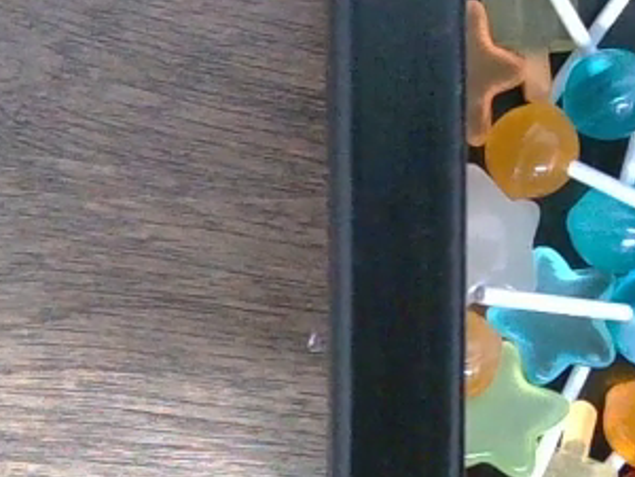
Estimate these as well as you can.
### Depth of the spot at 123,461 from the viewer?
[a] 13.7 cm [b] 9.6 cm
[a] 13.7 cm

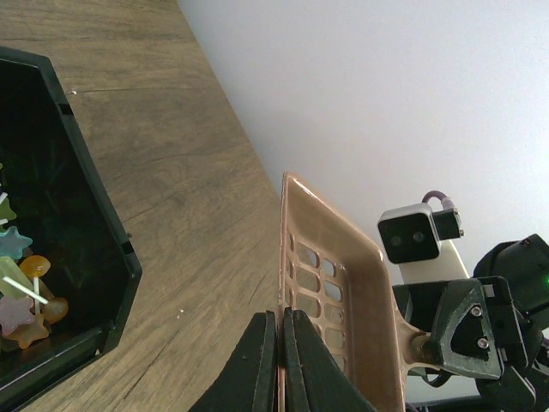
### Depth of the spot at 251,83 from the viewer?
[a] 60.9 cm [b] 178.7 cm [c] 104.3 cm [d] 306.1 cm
[a] 60.9 cm

